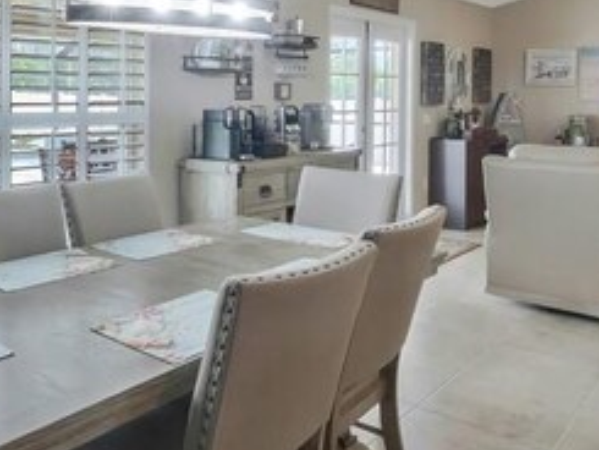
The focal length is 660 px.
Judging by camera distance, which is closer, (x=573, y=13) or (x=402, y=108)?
(x=402, y=108)

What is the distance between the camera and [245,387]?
140cm

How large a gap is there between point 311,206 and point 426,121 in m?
3.95

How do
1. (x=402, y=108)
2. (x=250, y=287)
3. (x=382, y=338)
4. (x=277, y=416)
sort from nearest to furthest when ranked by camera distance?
1. (x=250, y=287)
2. (x=277, y=416)
3. (x=382, y=338)
4. (x=402, y=108)

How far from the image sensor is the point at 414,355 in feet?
11.9

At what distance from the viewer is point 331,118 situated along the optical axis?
17.4ft

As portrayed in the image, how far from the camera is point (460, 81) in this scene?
7351 mm

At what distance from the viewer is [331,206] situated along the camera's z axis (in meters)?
3.03

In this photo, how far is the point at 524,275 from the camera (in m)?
4.37

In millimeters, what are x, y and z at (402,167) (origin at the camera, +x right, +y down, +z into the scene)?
(903, -582, 6512)

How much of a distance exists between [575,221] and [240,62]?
2.10m

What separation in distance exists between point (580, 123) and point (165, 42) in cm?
549

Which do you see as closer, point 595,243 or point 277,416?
point 277,416

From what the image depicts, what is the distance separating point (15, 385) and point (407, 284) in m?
1.13

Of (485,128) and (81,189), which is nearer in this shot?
(81,189)

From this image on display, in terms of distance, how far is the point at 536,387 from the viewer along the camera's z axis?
133 inches

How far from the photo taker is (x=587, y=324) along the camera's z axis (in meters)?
4.28

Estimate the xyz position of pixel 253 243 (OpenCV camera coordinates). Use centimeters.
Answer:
(-19, 6, 258)

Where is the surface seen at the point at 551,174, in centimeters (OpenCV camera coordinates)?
(137, -33, 411)

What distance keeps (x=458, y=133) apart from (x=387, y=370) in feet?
16.6

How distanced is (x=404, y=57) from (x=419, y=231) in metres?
4.74

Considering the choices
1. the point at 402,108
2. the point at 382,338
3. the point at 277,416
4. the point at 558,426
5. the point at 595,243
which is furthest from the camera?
the point at 402,108

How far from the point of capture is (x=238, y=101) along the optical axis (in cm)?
423
